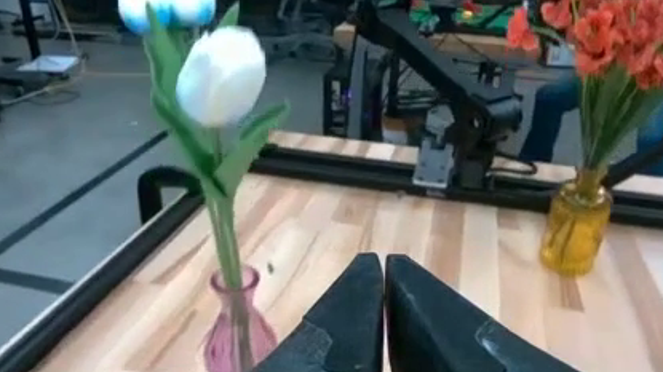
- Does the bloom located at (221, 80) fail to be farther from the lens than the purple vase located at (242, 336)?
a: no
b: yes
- b
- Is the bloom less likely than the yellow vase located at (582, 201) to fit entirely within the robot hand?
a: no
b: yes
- a
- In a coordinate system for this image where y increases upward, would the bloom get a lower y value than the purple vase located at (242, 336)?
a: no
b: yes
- a
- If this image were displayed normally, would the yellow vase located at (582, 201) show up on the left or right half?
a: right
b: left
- a
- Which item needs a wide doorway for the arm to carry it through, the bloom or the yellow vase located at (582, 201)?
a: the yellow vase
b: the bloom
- a
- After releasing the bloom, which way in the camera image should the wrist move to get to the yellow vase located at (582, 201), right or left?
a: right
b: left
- a
